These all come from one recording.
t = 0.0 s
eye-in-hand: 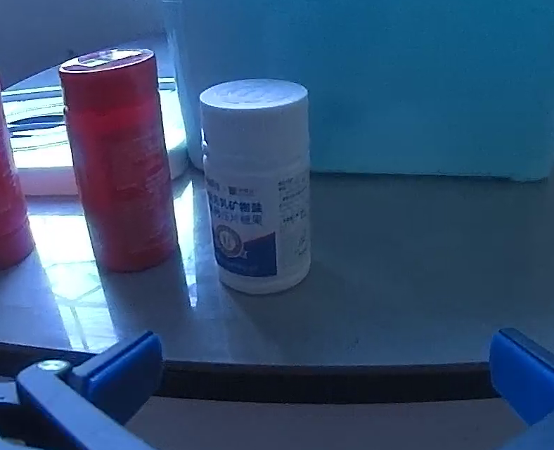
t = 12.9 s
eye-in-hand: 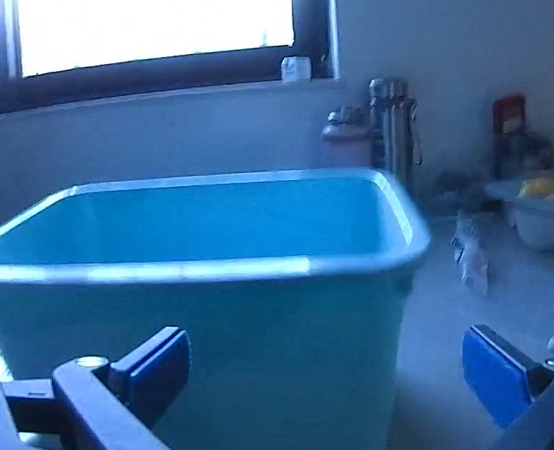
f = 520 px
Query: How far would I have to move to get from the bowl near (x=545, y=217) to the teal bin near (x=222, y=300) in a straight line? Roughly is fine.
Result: 55 cm
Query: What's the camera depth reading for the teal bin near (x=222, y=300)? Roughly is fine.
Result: 28 cm
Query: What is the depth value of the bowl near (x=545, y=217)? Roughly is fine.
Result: 65 cm
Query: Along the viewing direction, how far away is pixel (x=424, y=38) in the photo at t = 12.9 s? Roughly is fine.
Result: 87 cm
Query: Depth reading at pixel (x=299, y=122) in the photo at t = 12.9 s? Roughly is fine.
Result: 93 cm
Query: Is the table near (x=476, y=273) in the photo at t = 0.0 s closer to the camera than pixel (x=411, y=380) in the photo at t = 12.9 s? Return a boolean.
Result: True
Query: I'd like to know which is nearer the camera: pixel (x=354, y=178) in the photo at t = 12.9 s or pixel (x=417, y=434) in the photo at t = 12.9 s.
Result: Pixel (x=417, y=434) in the photo at t = 12.9 s
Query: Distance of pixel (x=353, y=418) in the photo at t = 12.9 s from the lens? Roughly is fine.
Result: 31 cm
